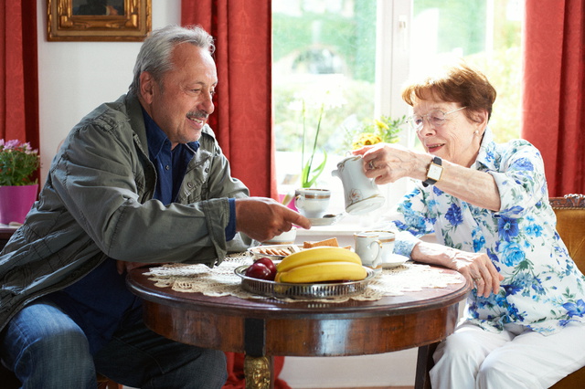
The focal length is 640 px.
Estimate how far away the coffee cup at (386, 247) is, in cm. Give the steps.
Opposite edges: (383, 230), (383, 262)
Real span ≈ 9.1 cm
Span in the image = 262 − 230 = 32 px
Distance from the camera = focal length × real span / span in the image = 640 × 9.1 / 32 = 182.0 cm
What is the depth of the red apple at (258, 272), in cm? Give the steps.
Opposite edges: (245, 270), (274, 274)
Real span ≈ 6.8 cm
Span in the image = √((274 − 245)² + (274 − 270)²) = 29 px
Distance from the camera = focal length × real span / span in the image = 640 × 6.8 / 29 = 150.1 cm
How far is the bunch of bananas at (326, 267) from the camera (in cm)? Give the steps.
Opposite edges: (275, 276), (367, 271)
Real span ≈ 20.9 cm
Span in the image = √((367 − 275)² + (276 − 271)²) = 92 px
Distance from the camera = focal length × real span / span in the image = 640 × 20.9 / 92 = 145.4 cm
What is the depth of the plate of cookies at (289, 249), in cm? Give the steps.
Opposite edges: (250, 254), (339, 245)
Real span ≈ 25.6 cm
Span in the image = √((339 − 250)² + (254 − 245)²) = 89 px
Distance from the camera = focal length × real span / span in the image = 640 × 25.6 / 89 = 184.1 cm
